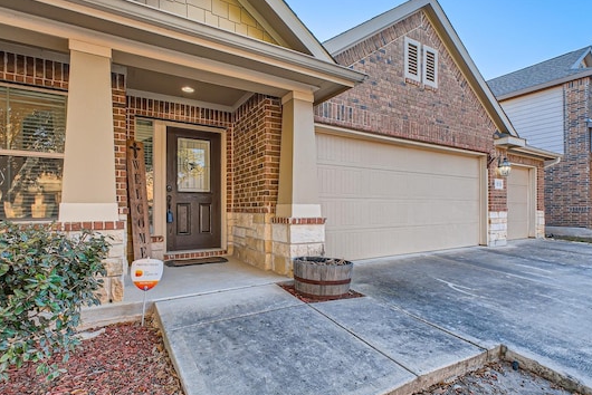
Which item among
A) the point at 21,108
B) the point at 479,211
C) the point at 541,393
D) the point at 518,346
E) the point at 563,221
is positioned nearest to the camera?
the point at 541,393

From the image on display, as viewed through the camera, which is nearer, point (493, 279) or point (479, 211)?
point (493, 279)

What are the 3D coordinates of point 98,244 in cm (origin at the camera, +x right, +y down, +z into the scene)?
(-131, 32, 204)

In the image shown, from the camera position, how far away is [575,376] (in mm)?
1804

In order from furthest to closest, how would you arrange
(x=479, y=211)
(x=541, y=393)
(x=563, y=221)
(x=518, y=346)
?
(x=563, y=221) → (x=479, y=211) → (x=518, y=346) → (x=541, y=393)

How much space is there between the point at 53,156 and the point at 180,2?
218 cm

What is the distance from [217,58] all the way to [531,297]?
436 cm

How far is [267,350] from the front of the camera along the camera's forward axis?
2.08m

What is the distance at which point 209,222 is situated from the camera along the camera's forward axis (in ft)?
17.5

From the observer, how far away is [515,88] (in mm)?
11568

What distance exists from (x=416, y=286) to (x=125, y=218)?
3590 millimetres

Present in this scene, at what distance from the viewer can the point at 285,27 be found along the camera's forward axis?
12.1 ft

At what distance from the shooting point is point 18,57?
3273 mm

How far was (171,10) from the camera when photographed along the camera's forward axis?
331 cm

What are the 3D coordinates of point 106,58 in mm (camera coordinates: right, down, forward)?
(-1748, -1277, 2921)

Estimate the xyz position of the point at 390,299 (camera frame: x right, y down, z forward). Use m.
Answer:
(1.02, 1.11, 3.23)

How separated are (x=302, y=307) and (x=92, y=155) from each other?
2.39 m

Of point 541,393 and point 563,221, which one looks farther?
point 563,221

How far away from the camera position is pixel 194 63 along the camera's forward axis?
130 inches

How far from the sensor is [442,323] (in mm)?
2607

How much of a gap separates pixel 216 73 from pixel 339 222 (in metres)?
2.94

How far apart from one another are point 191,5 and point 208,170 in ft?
8.32

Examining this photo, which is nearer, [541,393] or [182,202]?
[541,393]
